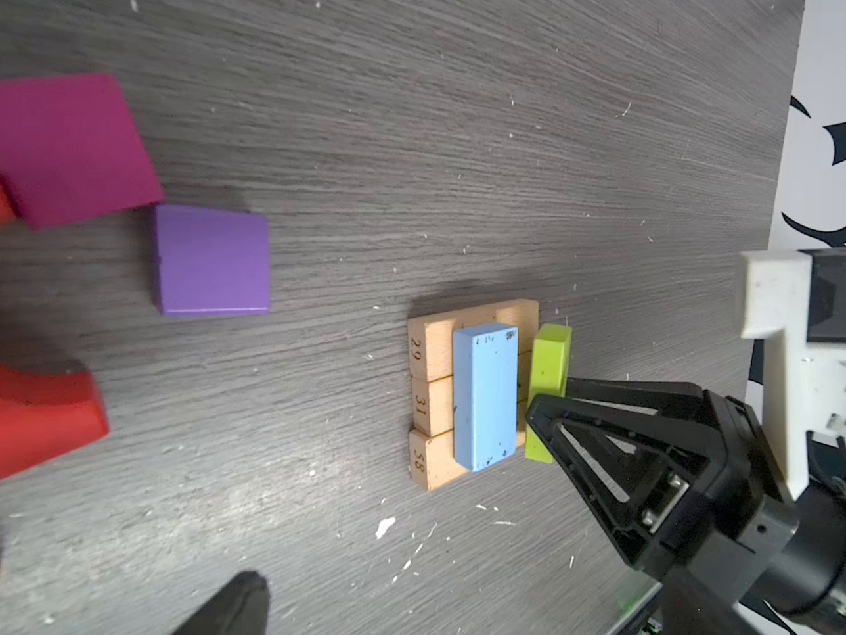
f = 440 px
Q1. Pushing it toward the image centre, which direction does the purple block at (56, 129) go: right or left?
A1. right

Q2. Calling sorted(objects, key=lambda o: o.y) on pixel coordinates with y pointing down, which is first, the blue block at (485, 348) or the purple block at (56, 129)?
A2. the purple block

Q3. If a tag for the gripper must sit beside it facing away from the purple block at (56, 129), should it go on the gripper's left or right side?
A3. right

